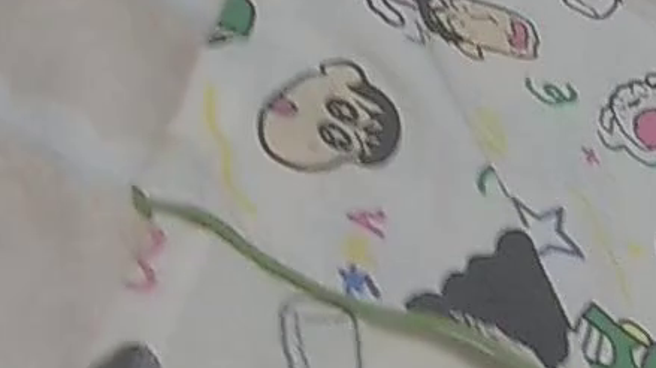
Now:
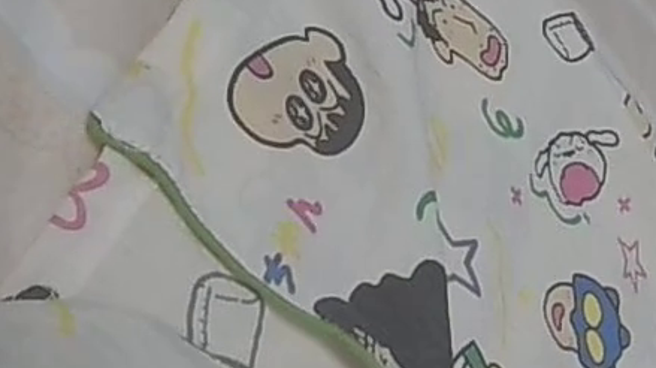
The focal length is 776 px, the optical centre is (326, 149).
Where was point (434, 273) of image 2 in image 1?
[518, 242]
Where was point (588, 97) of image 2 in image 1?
[633, 46]
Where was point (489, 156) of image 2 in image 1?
[548, 126]
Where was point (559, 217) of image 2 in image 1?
[645, 164]
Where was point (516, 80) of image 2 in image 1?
[551, 52]
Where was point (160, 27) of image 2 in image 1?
[179, 101]
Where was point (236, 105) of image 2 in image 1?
[271, 145]
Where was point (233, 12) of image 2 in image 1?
[244, 69]
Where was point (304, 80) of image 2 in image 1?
[331, 107]
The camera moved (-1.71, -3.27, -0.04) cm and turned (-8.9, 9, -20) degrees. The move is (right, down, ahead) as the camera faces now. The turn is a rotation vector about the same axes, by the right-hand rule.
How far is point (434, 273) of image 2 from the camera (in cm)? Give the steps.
In image 1: (518, 242)
Lens distortion: small
Without the rotation = (518, 242) rotated by (8.9, -9, 20) degrees = (372, 160)
Disparity in y = 160 - 273 = -113 px
Pixels from centre = 160 - 149 = 11 px
Depth = (focal length · move down - pixels from centre · move ahead) / disparity = (776 · (-3.27) - 11 · (-0.04)) / (-113) = (-2537.52 - (-0.44)) / (-113) = -2537.08 / (-113) = 22.5 cm
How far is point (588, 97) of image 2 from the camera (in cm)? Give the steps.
In image 1: (633, 46)
Lens distortion: too large to triangulate
Estimated depth ≈ 34.2 cm
